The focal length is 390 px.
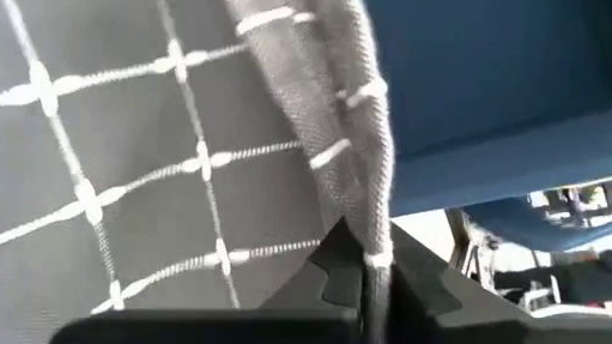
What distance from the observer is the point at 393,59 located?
0.368 metres

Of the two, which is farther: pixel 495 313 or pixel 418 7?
pixel 418 7

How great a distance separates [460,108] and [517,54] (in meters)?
0.072

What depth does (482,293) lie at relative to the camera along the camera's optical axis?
2.48 inches

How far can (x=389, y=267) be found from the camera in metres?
0.077

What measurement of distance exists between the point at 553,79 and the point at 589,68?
1.16 inches

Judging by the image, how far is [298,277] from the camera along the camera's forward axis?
69 millimetres

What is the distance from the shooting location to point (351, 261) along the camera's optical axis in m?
0.074

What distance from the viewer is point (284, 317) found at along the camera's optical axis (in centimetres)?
3.6

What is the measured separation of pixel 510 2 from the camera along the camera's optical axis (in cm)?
34.6

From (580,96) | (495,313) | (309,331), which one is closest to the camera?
(309,331)

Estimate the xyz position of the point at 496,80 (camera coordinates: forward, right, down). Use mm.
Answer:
(343, 176, -84)

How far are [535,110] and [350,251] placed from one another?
32.3 cm

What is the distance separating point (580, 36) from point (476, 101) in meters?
0.105

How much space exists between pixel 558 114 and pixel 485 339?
1.134 ft

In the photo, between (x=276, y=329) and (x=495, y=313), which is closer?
(x=276, y=329)

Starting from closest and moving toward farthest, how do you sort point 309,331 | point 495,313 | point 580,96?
point 309,331
point 495,313
point 580,96

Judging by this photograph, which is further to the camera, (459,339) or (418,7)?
(418,7)

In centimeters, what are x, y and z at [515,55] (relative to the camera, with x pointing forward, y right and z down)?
(34.1, 19.3, -10.7)

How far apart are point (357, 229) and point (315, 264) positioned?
0.020 metres

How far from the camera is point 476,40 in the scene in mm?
353

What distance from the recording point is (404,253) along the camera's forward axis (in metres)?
0.078

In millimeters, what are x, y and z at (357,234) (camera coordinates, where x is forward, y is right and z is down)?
(88, 12, 14)
